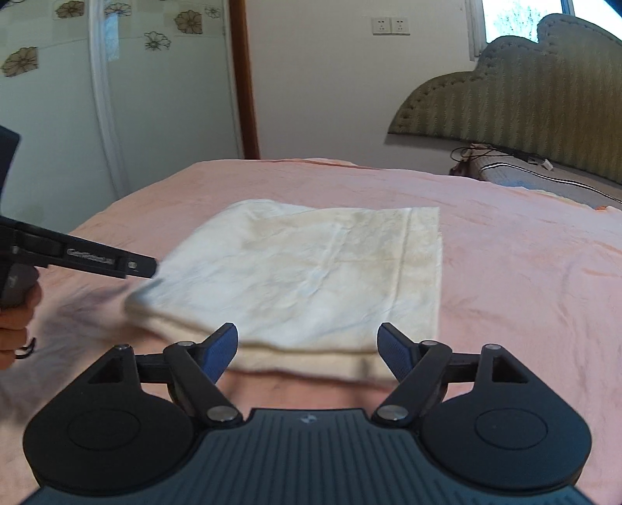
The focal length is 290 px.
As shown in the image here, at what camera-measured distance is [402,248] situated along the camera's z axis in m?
0.258

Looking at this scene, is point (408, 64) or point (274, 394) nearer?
point (274, 394)

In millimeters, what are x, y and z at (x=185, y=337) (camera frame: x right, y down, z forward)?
(-103, 61, 214)

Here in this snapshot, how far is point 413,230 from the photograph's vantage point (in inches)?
10.54

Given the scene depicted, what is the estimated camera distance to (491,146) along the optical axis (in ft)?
3.413

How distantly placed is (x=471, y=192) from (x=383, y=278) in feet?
1.245

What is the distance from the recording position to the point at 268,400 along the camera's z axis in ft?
0.621

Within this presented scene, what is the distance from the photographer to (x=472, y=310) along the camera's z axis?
0.247 m

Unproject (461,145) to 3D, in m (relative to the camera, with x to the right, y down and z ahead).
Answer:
(0.673, -0.523, 1.113)

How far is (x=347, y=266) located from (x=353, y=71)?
4.084 feet

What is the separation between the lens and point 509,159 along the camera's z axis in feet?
2.807

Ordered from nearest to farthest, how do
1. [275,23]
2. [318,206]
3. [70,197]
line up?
[318,206] → [70,197] → [275,23]

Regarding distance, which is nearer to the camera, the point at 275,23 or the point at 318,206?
the point at 318,206

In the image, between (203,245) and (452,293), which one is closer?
(452,293)

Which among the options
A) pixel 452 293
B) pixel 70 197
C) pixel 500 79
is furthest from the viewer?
pixel 500 79

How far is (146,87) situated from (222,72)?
0.478 metres

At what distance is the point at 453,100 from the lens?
1.014 meters

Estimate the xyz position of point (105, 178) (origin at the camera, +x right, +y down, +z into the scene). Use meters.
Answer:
(-0.730, -0.293, 0.805)

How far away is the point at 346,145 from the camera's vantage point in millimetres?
1357

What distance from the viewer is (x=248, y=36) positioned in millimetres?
1170

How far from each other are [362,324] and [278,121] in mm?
1471

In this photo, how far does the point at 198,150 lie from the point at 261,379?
126.8 centimetres

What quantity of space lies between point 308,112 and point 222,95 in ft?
1.474
